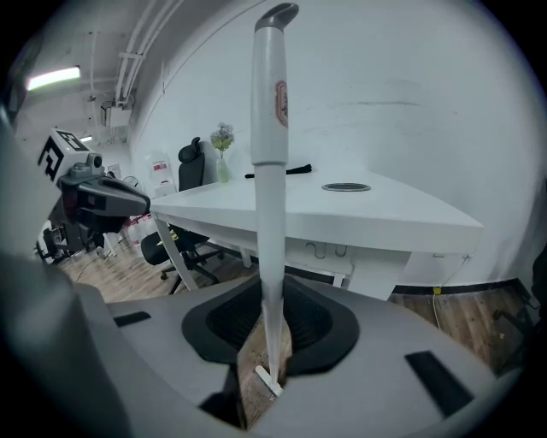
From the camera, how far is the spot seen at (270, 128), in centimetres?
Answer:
7.3
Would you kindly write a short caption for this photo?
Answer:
Gripper's view of a white tool by a table
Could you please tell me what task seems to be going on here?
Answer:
A gripper seems to be holding or handling a long white stick-like tool near a white table.
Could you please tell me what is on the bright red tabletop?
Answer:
The tabletop is actually white, and it holds a vase of flowers, a dark slender object and a round, flat item.
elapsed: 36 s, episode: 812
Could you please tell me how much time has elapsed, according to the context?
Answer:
36 s
